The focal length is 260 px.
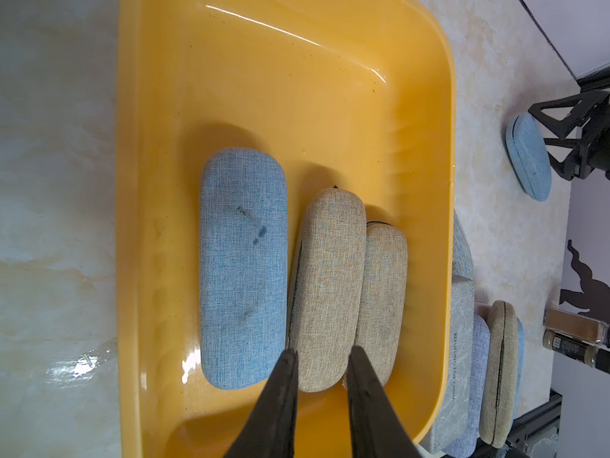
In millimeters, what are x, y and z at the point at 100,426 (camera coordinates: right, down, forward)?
(-131, 118, 175)

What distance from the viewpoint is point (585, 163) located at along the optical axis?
35.7 cm

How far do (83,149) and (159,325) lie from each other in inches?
4.37

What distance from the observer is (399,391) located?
254 millimetres

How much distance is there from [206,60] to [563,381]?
0.96 metres

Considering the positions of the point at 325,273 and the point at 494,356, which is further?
the point at 494,356

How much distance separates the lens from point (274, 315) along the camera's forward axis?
18.2 centimetres

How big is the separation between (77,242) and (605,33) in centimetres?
91.8

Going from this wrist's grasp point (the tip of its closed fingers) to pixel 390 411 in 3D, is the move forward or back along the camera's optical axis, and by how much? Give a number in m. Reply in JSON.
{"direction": "back", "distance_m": 0.031}

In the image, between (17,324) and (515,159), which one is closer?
(17,324)

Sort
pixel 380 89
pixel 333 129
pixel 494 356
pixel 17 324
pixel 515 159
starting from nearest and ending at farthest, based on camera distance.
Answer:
pixel 17 324 → pixel 333 129 → pixel 380 89 → pixel 494 356 → pixel 515 159

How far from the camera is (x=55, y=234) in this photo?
0.519 ft

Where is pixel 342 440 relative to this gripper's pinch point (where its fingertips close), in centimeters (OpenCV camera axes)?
(2.7, 11.6, 11.9)

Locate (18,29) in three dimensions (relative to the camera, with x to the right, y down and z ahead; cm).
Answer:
(-15.6, -10.2, 14.5)

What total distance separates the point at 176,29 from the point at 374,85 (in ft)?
0.59

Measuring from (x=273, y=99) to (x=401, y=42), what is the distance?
129 millimetres

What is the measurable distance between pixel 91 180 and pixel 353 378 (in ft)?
0.60

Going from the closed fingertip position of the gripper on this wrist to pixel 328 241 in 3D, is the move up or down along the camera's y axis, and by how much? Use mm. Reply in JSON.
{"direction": "up", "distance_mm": 39}

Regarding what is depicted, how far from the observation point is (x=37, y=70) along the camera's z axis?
14.9 centimetres

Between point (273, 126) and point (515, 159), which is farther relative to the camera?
point (515, 159)

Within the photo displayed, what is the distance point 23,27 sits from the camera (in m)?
0.14

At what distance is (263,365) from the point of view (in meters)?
0.18

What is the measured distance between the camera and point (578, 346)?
494 mm

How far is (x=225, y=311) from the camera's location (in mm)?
169

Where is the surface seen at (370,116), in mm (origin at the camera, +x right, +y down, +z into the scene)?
(69, -109, 259)

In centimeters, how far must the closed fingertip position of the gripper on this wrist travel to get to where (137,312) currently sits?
8.4

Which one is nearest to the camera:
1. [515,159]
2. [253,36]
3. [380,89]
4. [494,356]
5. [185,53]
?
[185,53]
